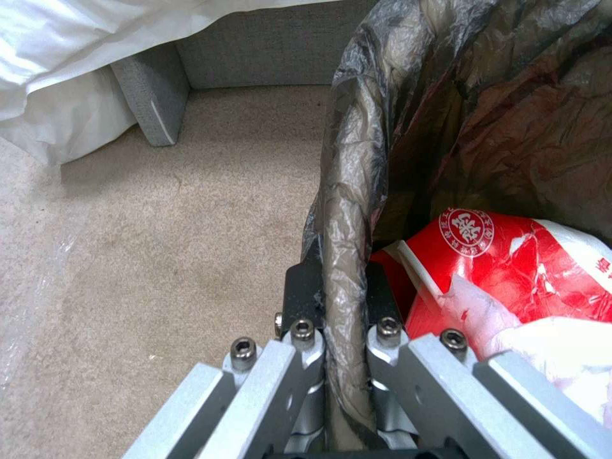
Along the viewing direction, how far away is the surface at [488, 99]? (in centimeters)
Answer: Approximately 17.6 centimeters
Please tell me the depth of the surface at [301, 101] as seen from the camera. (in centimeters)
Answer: Approximately 66.4 centimeters
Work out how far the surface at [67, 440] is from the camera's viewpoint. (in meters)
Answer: Approximately 0.410 meters
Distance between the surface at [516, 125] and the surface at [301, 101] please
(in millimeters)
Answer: Approximately 518 millimeters
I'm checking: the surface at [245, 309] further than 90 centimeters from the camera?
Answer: No
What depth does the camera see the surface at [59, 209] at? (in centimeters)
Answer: Approximately 59.2 centimeters
